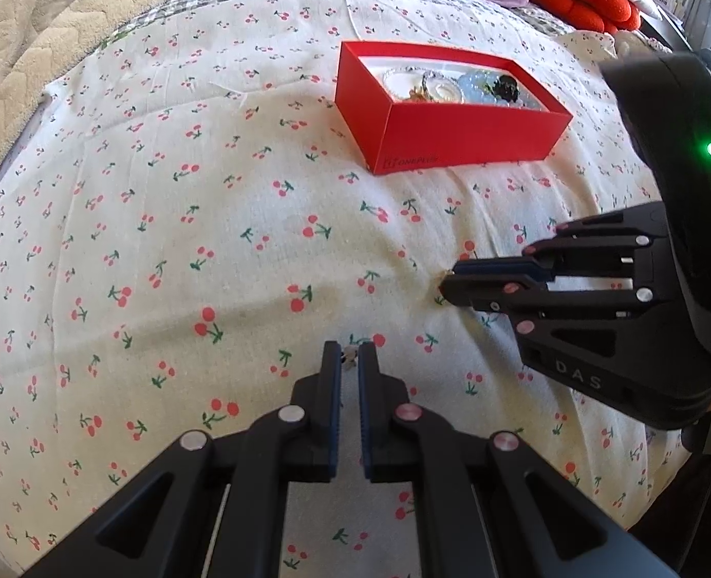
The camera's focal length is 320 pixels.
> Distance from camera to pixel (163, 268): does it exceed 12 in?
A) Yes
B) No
B
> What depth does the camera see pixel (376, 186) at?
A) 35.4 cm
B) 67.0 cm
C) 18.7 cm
C
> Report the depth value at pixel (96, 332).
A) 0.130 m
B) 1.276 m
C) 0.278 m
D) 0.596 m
A
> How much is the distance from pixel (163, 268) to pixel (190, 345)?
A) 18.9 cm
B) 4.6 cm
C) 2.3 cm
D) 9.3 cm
B
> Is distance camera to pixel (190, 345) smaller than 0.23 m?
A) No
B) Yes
B
